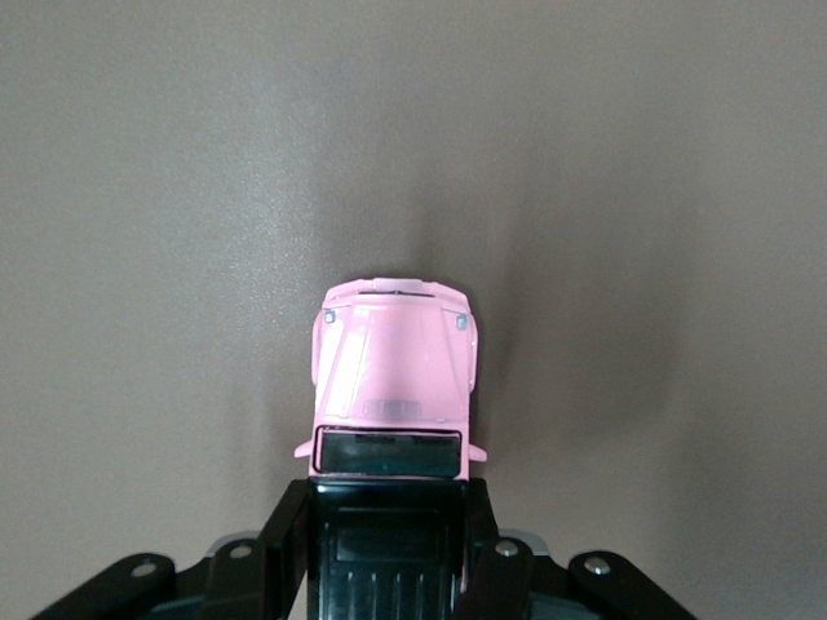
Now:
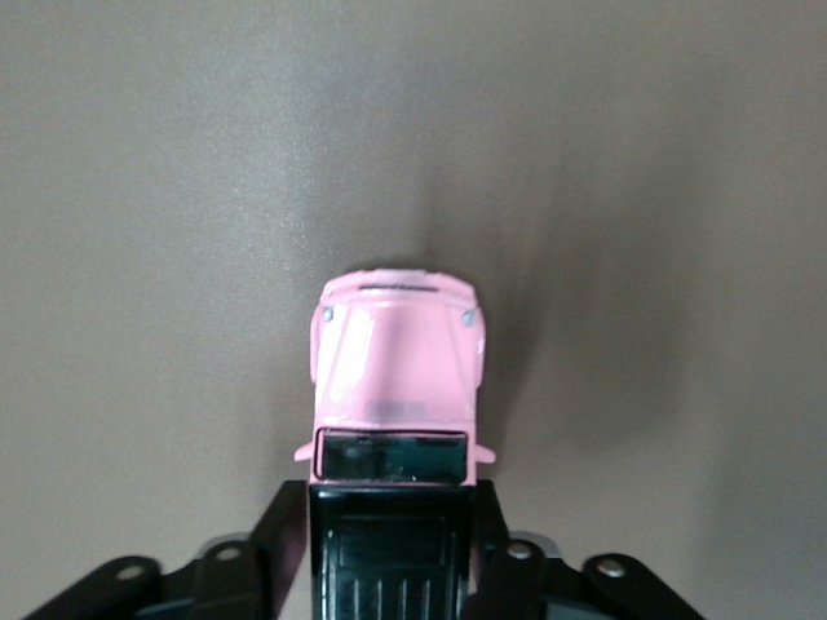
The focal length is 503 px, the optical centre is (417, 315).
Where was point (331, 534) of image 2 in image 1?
moved
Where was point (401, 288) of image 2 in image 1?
moved
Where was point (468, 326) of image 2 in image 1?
moved
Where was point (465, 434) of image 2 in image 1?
moved
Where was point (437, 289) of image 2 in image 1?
moved
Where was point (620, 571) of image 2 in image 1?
on the gripper
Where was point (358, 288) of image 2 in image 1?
moved
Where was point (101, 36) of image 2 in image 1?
[55, 535]
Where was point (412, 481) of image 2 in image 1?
moved
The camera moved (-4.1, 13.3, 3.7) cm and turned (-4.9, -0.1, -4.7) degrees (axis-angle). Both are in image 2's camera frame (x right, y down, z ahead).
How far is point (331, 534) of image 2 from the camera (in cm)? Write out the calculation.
In image 1: it moved, so can't triangulate
Depth by eye ≈ 13.3 cm
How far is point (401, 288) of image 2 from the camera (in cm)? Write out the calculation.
In image 1: it moved, so can't triangulate
Depth by eye ≈ 14.4 cm
